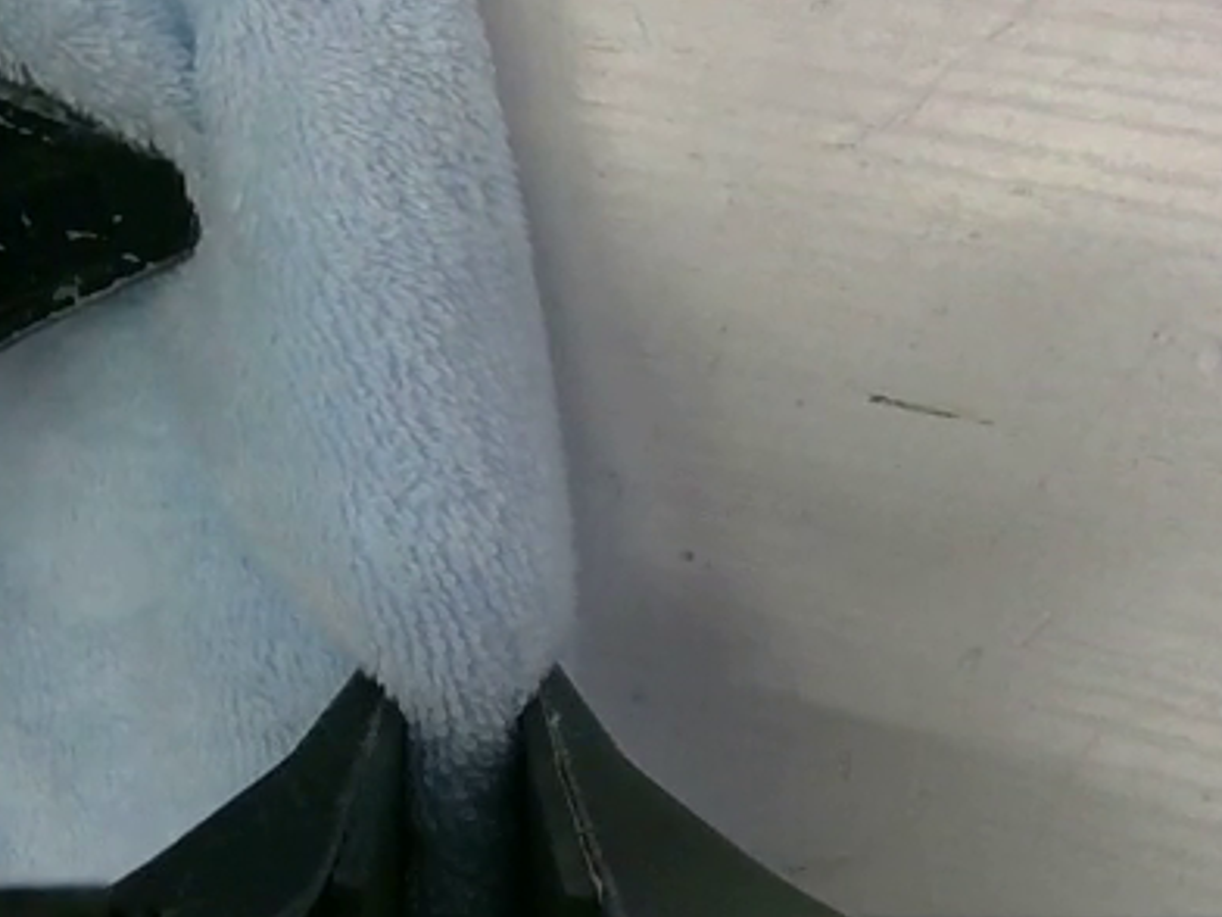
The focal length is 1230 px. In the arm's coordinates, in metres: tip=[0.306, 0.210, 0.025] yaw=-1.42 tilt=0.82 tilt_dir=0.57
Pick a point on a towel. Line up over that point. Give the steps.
Towel: at (4, 647)
Spot straight below the gripper: (517, 658)
Offset right in the picture: about -0.071 m
Offset up in the picture: about -0.001 m
Picture right, in the arm's axes = (cos(yaw), sin(yaw)) = (cos(-1.42), sin(-1.42)) = (0.150, -0.989)
Picture up, in the arm's axes = (-sin(yaw), cos(yaw)) = (0.989, 0.150)
Move = offset right * picture right + offset up * picture up = -0.071 * (0.150, -0.989) + (-0.001) * (0.989, 0.150) = (-0.012, 0.070) m
Goal = tip + move = (0.306, 0.210) + (-0.012, 0.070) = (0.294, 0.280) m
Length of the move = sqrt((-0.012)^2 + 0.070^2) = 0.071 m
Lined up before moving (within 0.02 m)? 0.071 >= 0.02, so no
